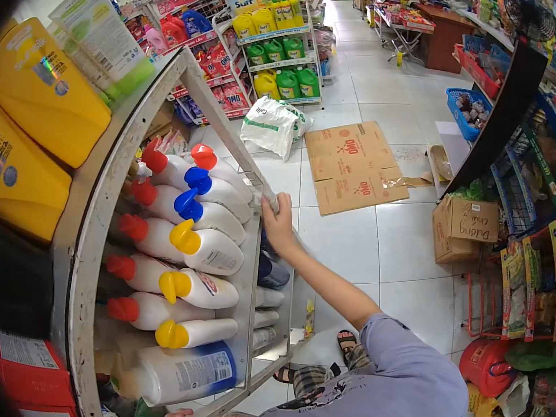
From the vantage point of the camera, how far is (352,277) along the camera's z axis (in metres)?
1.192

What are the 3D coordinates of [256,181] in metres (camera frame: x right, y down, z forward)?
(-0.042, -0.053, 0.437)

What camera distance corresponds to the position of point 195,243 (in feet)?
0.889

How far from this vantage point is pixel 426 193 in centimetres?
122.2

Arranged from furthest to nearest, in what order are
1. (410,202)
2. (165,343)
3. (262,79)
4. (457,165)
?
(262,79) → (410,202) → (457,165) → (165,343)

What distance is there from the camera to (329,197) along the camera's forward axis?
1.408 meters

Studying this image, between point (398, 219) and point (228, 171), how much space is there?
1.208 m

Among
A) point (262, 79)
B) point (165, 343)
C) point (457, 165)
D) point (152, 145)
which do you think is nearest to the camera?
point (165, 343)

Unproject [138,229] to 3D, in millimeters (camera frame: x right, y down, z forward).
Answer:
(-189, 27, 254)

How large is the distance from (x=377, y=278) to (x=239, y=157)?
1.126m

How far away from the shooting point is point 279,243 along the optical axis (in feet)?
1.252

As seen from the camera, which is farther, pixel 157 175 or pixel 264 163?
pixel 264 163

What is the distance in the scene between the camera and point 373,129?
1575 mm

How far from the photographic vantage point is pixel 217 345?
303mm

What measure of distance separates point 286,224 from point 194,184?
0.176m

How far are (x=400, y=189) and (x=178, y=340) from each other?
4.768 feet

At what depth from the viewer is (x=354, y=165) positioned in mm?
1446

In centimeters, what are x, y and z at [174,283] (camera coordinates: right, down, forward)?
(-12.3, 8.7, 23.0)

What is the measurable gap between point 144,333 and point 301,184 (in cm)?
138.7

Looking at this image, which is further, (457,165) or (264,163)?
(264,163)

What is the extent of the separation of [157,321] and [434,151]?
1.654 m

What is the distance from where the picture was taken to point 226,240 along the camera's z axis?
1.084 feet
